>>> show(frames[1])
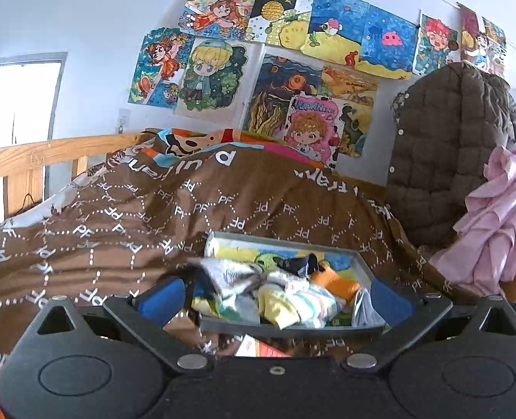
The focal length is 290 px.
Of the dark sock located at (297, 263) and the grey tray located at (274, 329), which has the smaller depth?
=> The grey tray
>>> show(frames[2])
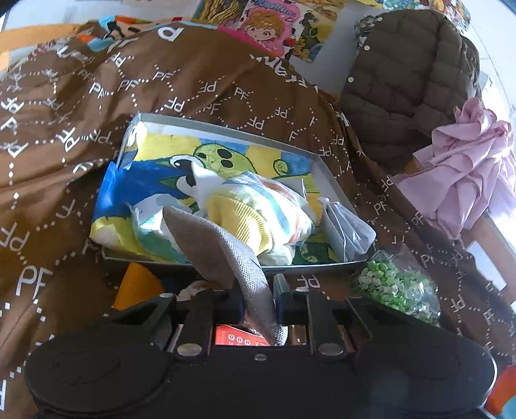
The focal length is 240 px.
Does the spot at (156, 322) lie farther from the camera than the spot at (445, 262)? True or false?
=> False
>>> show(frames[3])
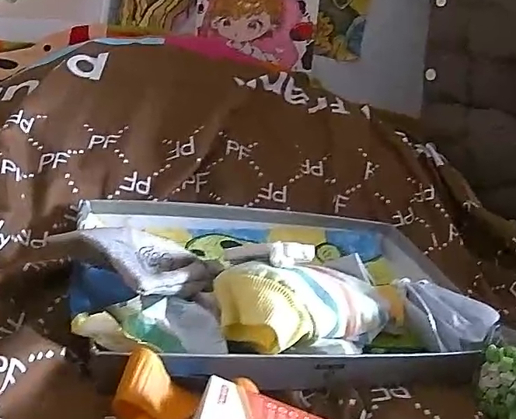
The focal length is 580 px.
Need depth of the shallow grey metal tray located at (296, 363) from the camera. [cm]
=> 40 cm
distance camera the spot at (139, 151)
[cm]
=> 67 cm
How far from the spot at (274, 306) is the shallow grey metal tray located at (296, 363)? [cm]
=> 5 cm
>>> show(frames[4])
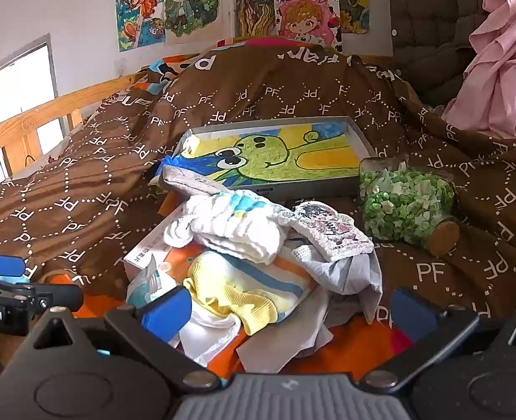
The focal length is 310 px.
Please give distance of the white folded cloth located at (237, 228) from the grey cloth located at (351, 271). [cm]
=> 12 cm
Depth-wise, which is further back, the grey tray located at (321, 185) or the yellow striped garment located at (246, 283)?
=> The grey tray
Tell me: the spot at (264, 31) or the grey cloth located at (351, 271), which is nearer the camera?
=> The grey cloth located at (351, 271)
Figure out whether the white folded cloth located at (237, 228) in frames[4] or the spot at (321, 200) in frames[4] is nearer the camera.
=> The white folded cloth located at (237, 228) in frames[4]
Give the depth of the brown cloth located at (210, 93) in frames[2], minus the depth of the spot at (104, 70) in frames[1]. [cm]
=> -76 cm
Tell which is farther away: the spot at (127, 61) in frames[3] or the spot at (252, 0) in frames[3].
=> The spot at (252, 0) in frames[3]
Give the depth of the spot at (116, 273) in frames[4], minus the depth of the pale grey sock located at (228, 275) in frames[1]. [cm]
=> -12 cm
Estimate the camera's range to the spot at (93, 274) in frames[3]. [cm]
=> 41 cm
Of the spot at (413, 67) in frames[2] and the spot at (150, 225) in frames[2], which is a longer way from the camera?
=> The spot at (413, 67) in frames[2]
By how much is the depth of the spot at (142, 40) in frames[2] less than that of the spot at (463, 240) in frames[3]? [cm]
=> 41 cm
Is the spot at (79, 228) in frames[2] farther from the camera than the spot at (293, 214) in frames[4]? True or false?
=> False
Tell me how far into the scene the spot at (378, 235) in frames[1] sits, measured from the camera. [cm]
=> 73 cm
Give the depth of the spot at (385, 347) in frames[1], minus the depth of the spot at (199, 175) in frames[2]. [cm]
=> -19 cm
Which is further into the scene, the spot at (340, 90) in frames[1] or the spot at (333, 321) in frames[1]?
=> The spot at (340, 90) in frames[1]
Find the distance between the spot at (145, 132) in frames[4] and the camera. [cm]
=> 64 cm
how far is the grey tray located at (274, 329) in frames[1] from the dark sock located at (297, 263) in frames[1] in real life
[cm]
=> 13 cm
